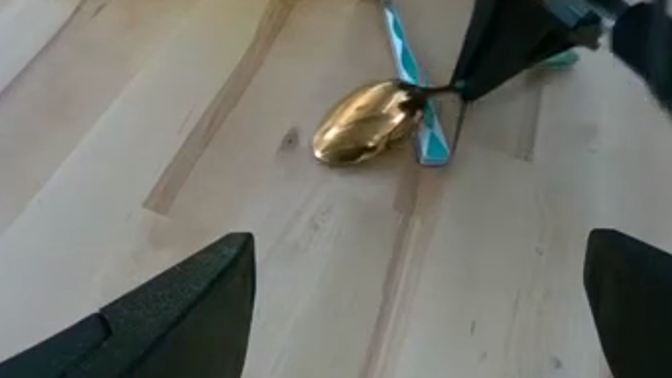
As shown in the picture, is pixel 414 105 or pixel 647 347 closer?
pixel 647 347

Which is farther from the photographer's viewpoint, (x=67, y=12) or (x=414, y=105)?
(x=67, y=12)

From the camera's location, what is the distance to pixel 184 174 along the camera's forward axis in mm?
311

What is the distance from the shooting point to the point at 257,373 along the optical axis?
26.0 centimetres

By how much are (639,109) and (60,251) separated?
341 millimetres

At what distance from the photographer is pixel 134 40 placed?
1.179ft

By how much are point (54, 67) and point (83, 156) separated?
0.063m

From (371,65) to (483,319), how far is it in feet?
0.545

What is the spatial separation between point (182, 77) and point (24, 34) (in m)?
0.089

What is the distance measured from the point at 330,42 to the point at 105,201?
0.166m

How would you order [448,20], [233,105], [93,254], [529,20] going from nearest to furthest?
[93,254] < [529,20] < [233,105] < [448,20]

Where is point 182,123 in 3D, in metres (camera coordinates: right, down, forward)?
(-0.078, -0.034, 0.329)

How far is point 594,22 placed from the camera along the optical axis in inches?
12.32

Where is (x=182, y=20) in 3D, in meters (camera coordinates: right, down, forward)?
(-0.090, -0.100, 0.375)

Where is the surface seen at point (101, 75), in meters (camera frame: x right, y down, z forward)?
(-0.124, -0.060, 0.339)

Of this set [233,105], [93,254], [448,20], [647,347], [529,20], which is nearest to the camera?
[647,347]

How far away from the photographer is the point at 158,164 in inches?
12.26

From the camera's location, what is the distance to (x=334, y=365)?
26.7 cm

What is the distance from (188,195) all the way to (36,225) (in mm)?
65

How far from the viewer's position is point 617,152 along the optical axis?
369 mm

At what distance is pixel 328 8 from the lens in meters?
0.404

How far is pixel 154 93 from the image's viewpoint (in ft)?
1.108

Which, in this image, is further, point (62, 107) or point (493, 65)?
point (493, 65)
